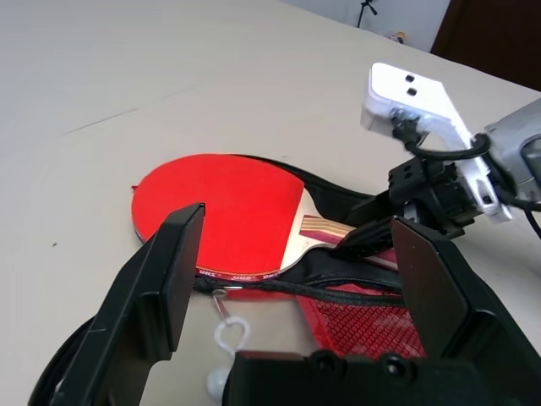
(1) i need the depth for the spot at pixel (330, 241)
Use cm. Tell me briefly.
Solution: Its depth is about 29.8 cm.
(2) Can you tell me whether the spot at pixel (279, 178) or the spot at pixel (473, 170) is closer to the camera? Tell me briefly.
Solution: The spot at pixel (473, 170) is in front.
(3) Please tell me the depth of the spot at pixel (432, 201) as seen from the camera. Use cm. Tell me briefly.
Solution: Around 23.8 cm.
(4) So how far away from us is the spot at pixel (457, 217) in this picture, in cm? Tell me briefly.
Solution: I'd say 23.6 cm.
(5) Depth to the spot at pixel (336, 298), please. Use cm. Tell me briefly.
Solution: I'd estimate 26.4 cm.
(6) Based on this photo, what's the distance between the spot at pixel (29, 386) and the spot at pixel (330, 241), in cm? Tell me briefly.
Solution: Straight line: 24.4 cm.
